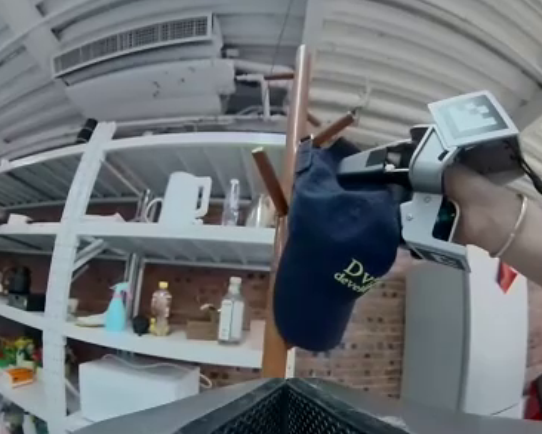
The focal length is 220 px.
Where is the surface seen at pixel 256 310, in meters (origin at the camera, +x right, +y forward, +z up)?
(-0.088, 1.262, -0.556)

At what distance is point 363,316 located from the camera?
1.251 m

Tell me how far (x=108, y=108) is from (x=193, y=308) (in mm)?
1688

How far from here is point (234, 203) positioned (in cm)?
91.6

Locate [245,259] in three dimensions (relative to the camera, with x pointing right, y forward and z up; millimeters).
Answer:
(-139, 1173, -225)

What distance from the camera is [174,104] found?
1.592m

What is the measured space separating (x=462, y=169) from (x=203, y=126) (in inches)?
71.66

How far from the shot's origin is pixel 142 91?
1.462 m

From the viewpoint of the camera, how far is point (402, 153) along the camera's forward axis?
0.674 feet

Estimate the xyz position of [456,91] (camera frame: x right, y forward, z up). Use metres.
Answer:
(1.443, 1.439, 1.098)

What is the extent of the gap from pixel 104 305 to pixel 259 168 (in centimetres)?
159.5

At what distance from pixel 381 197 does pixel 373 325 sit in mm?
1364

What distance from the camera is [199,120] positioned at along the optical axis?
1643 millimetres

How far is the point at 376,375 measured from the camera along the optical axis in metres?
1.095

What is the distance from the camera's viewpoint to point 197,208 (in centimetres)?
93.4

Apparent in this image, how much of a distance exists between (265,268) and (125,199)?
1.138 meters

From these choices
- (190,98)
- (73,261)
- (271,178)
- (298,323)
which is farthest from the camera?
(190,98)

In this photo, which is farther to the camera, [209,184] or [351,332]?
[351,332]

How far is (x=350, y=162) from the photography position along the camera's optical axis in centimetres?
25.1

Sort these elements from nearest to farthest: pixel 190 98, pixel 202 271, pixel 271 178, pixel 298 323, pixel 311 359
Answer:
pixel 298 323 < pixel 271 178 < pixel 311 359 < pixel 202 271 < pixel 190 98

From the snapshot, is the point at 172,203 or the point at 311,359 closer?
the point at 172,203

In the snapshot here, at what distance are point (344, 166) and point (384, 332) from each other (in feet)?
4.560

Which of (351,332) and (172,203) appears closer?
(172,203)
